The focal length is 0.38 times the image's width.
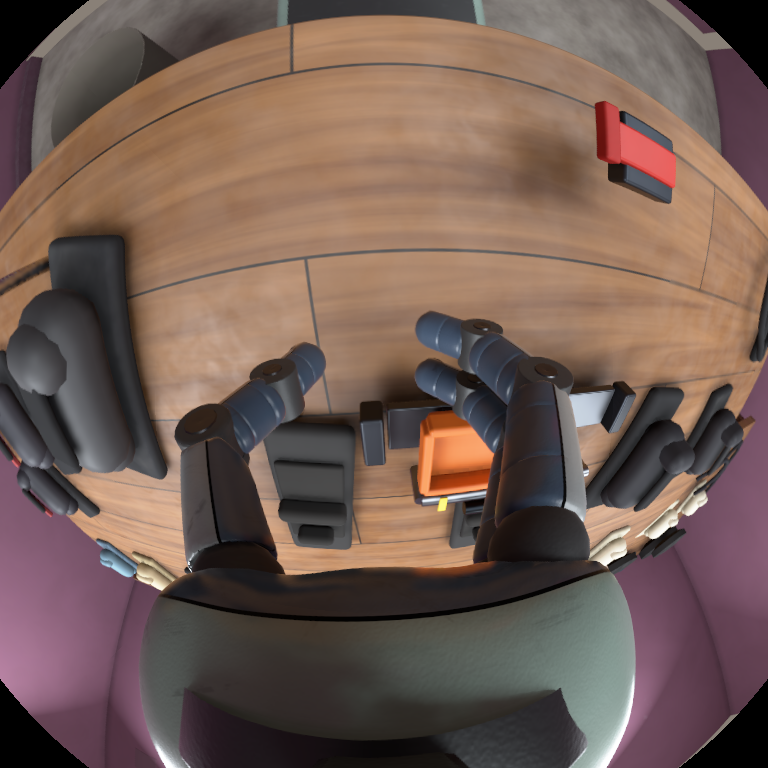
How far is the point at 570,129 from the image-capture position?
0.412 feet

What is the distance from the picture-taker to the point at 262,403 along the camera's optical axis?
0.091 meters

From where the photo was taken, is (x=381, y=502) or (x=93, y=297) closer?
(x=93, y=297)

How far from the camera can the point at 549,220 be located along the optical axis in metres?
0.171

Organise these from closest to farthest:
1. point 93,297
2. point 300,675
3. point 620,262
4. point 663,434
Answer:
point 300,675 < point 93,297 < point 620,262 < point 663,434

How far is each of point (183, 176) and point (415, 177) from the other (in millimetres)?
166

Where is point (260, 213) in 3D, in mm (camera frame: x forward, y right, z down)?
(163, -84, -116)

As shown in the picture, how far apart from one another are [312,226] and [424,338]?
0.401 feet

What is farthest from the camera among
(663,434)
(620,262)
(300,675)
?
(663,434)

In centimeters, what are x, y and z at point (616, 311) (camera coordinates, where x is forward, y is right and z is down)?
(21.3, 22.5, -7.0)

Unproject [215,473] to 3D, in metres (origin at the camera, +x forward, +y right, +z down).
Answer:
(0.061, -0.041, 0.022)

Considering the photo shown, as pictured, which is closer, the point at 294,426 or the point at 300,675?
the point at 300,675

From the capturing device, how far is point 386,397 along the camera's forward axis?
10.06 inches

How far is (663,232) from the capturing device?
0.534 ft

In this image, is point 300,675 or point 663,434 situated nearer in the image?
point 300,675

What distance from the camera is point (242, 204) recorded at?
0.157 metres

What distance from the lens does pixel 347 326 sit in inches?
8.50

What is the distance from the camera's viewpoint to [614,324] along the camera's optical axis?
221mm

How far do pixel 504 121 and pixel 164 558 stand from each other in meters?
1.032

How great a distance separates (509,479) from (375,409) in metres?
0.170

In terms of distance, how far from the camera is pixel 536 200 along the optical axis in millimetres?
163

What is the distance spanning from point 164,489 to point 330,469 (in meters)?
0.303

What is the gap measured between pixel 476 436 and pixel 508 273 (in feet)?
0.413
